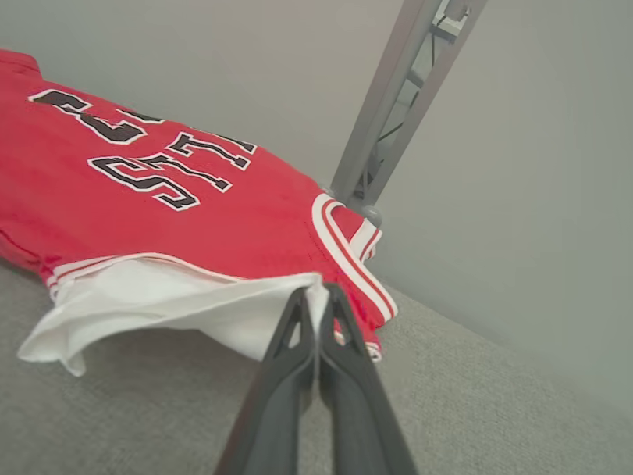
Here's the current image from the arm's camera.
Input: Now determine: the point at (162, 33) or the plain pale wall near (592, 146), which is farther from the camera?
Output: The point at (162, 33).
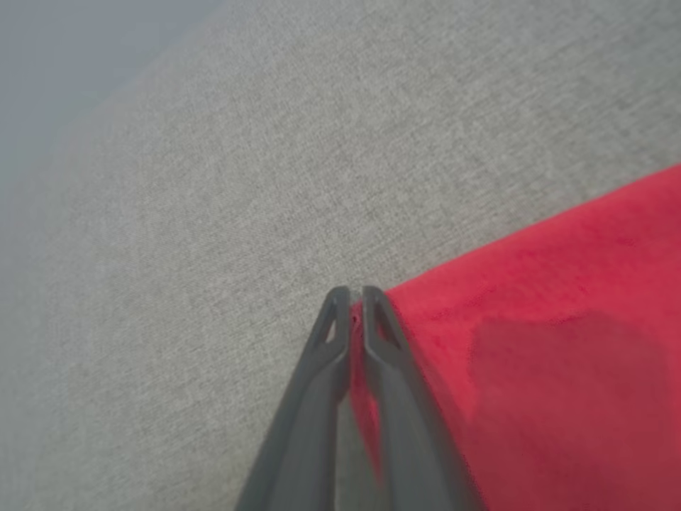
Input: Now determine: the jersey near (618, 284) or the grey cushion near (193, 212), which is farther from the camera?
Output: The grey cushion.
